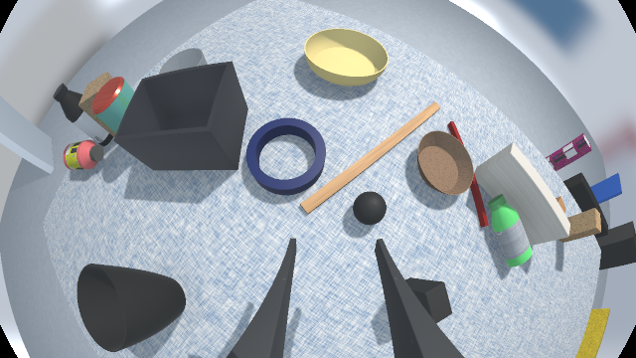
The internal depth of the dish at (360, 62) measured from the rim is 36 mm.
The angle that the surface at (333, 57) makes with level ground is 0°.
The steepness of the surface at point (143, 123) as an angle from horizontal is 90°.
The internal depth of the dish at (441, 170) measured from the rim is 25 mm.
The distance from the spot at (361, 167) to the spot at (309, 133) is 80 mm.
